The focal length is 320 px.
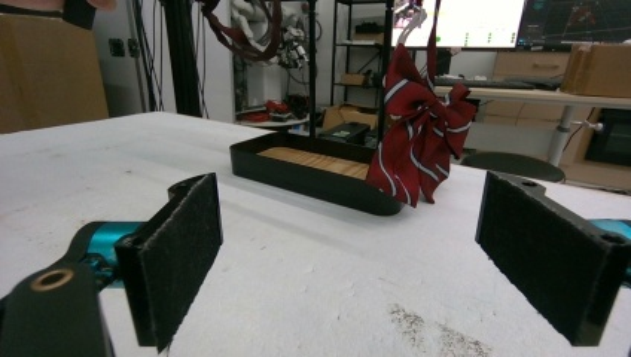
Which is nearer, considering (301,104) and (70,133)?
(70,133)

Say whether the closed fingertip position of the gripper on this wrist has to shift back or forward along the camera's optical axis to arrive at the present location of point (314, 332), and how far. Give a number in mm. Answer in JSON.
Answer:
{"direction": "forward", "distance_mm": 51}

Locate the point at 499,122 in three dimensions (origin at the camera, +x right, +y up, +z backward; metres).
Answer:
(1.074, 0.322, -1.882)

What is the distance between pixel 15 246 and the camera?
0.742 ft

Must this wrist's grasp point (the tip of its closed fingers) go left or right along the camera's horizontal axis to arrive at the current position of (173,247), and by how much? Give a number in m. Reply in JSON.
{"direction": "left", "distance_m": 0.040}

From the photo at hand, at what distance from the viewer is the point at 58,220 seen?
0.259m

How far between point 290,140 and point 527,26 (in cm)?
160.1

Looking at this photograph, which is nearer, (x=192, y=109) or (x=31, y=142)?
(x=31, y=142)

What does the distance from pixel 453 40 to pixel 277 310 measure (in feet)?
5.596

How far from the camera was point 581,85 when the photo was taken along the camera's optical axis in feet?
3.936

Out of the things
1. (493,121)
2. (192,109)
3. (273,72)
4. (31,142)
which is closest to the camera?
(31,142)

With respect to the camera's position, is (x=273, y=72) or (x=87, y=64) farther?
(x=273, y=72)

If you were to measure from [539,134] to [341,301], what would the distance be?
1867 millimetres

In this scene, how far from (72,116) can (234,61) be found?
1472mm

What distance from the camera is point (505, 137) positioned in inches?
67.26

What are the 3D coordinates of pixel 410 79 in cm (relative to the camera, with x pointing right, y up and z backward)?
(7.6, 7.9, -26.1)

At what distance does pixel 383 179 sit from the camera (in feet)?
0.818

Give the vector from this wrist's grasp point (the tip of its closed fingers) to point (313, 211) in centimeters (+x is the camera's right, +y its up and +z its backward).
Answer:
(-1.1, -2.3, -17.2)

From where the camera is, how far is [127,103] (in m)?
2.148

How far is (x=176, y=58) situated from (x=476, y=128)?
1.522m

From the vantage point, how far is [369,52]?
3129 millimetres

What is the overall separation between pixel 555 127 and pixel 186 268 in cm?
215.5

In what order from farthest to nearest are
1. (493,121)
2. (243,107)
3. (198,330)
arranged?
1. (243,107)
2. (493,121)
3. (198,330)

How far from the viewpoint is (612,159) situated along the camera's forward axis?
6.500 ft

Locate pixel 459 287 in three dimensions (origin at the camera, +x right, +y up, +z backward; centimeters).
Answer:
(8.8, -6.7, -19.7)

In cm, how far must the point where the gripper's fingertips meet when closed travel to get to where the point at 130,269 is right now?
6.9

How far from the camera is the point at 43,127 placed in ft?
5.294
